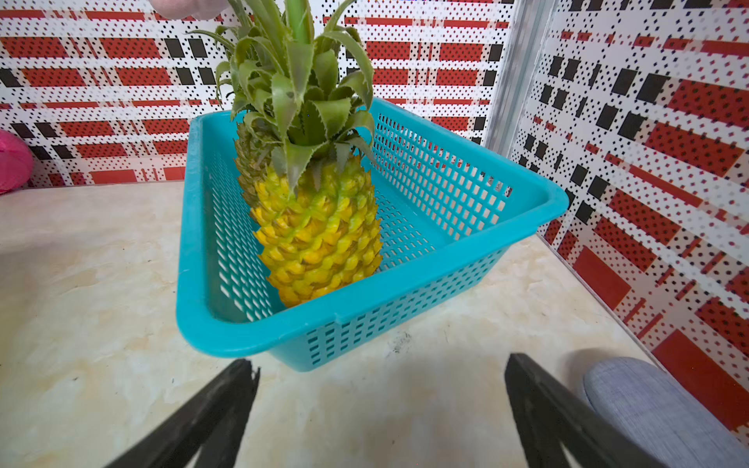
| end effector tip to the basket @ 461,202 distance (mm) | 232 |
